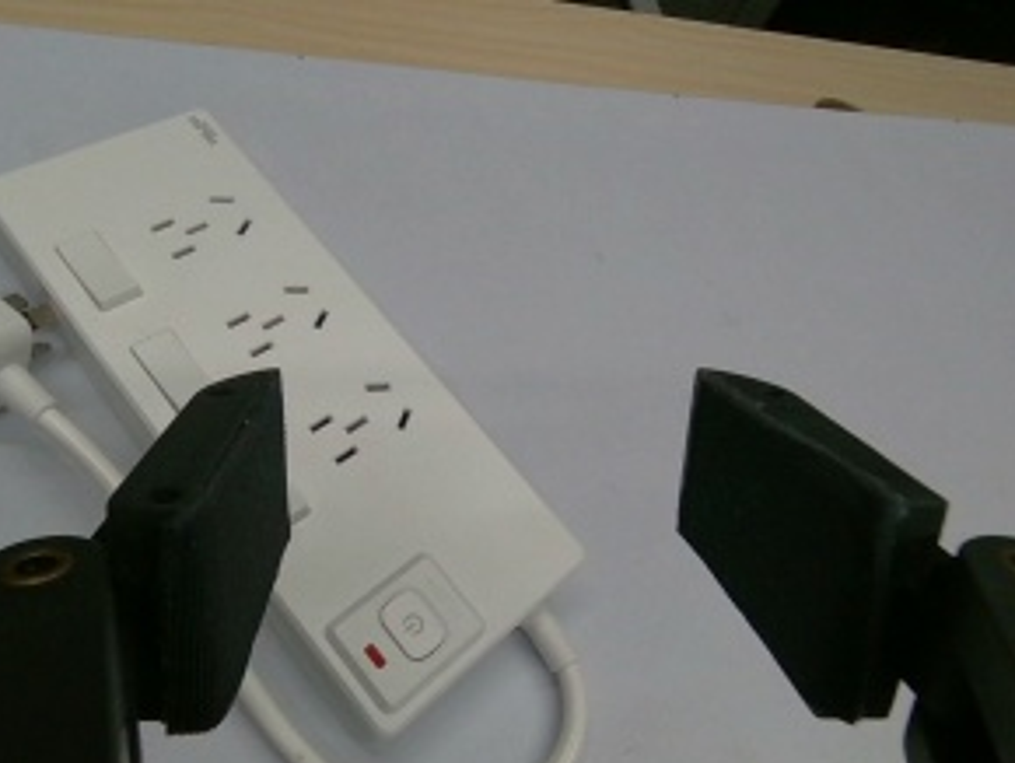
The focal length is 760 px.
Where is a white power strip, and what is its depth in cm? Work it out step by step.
Position in the image: (190, 278)
Endpoints: (66, 155), (485, 648)
Apparent span = √((485 − 66)² + (648 − 155)²) = 647 px
Actual span ≈ 20.8 cm
Distance from the camera = focal length × actual span / apparent span = 760 × 20.8 / 647 = 24.4 cm
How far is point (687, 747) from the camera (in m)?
0.24
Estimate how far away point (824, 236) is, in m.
0.37
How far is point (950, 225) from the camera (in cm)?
40.4
